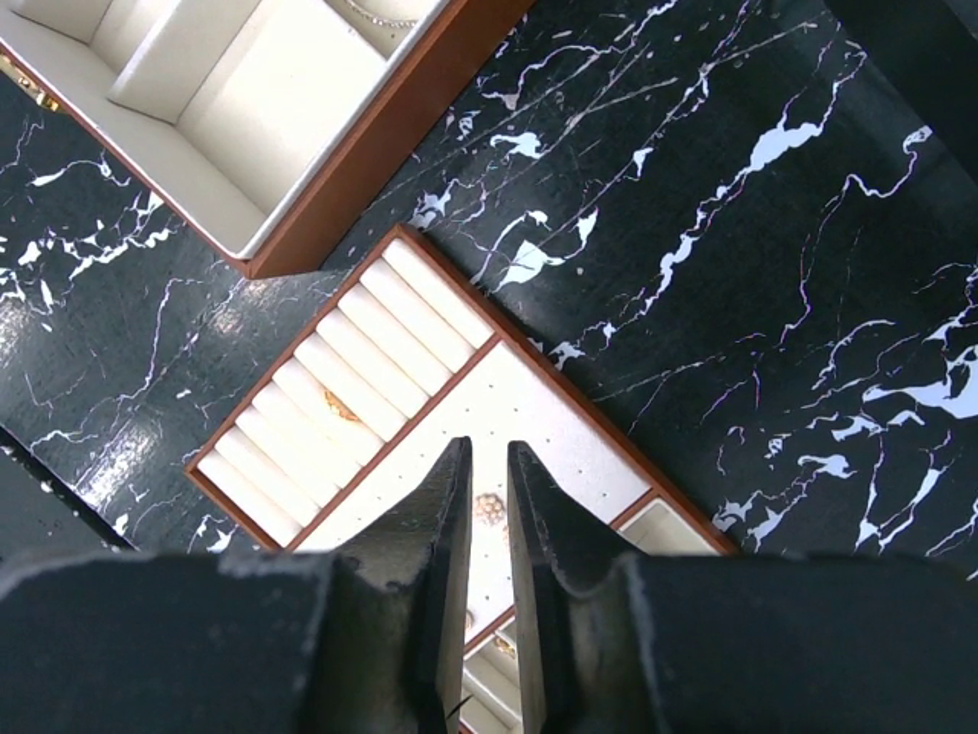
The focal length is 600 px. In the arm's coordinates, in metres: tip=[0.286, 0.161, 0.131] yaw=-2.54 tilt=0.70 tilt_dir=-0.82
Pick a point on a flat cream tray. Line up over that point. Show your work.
Flat cream tray: at (550, 401)
Where the gripper would land: (522, 378)
Gap right in the image ≈ 0.012 m
Gap up in the image ≈ -0.009 m
Image right, in the arm's axes = (cos(yaw), sin(yaw)) = (cos(-2.54), sin(-2.54)) = (-0.824, -0.566)
Image up, in the arm's axes = (-sin(yaw), cos(yaw)) = (0.566, -0.824)
Move = gap right × image right + gap up × image up = 0.012 × (-0.824, -0.566) + (-0.009) × (0.566, -0.824) = (-0.015, 0.001) m
New position = tip + move = (0.286, 0.161) + (-0.015, 0.001) = (0.271, 0.162) m
Length of the move = √((-0.015)² + 0.001²) = 0.015 m
Already lined up (within 0.02 m)? 0.015 < 0.02, so yes
